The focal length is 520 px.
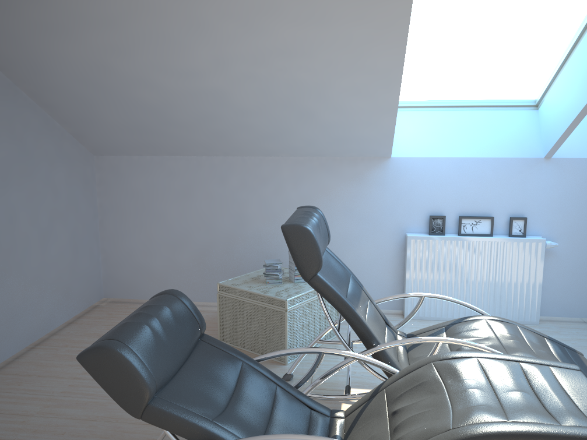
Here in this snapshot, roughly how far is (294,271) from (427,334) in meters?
1.29

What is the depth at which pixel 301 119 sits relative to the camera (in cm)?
418

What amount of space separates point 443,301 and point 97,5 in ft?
12.1

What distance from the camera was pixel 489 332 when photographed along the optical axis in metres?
3.16

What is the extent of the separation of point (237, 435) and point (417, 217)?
322cm

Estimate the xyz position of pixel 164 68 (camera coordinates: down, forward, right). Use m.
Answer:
(-1.06, 3.61, -0.90)

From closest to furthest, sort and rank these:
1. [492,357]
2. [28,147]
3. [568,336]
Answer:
[492,357] → [28,147] → [568,336]

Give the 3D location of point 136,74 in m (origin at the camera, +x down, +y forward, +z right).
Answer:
(-1.04, 3.70, -1.13)

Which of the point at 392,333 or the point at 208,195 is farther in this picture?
the point at 208,195

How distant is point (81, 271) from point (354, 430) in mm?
3479

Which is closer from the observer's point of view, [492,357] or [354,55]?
[492,357]

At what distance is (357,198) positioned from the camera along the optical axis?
4.84 m

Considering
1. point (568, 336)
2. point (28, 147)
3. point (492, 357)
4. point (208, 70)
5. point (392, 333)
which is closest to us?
point (492, 357)

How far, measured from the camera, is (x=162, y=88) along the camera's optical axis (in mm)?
3857

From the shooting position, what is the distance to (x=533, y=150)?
4.60 metres

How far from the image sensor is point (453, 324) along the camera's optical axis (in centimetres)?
333

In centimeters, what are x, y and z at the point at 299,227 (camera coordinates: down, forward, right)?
(4, 272, 3)

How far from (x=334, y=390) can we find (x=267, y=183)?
7.00 feet

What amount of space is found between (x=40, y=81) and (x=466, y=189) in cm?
364

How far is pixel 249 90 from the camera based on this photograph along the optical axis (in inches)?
150

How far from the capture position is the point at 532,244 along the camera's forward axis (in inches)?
180

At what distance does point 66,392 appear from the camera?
3483mm

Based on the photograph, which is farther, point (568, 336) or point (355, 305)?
point (568, 336)
